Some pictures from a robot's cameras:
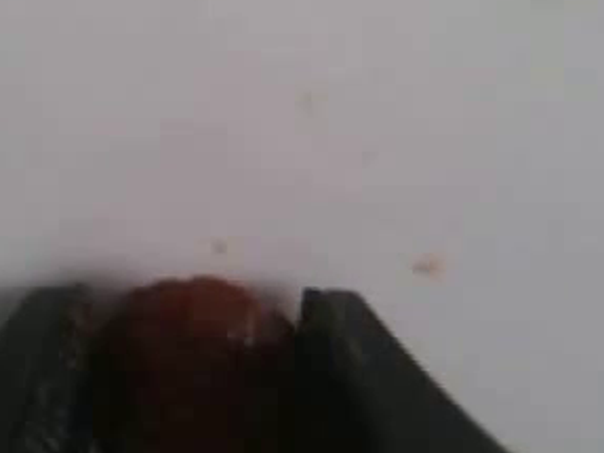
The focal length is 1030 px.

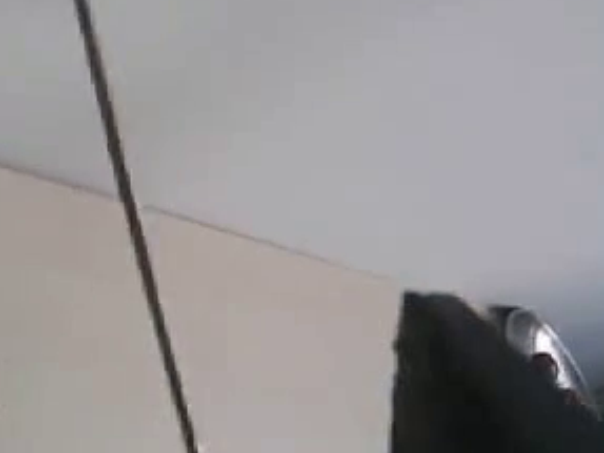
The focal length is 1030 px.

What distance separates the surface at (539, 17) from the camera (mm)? The depth is 467 mm.
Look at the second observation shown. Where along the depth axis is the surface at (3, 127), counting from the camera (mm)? Looks like 446 mm.
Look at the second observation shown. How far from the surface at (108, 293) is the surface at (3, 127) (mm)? The distance is about 106 mm.
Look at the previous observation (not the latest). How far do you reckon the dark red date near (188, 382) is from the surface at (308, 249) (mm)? Straight line: 25 mm.
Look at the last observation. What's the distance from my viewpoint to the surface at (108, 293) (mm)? 510 mm, roughly.
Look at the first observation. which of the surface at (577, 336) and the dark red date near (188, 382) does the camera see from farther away Looks like the surface at (577, 336).
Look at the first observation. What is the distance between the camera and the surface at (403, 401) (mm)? Close to 94 mm.
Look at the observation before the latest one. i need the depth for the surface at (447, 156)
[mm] About 124 mm.
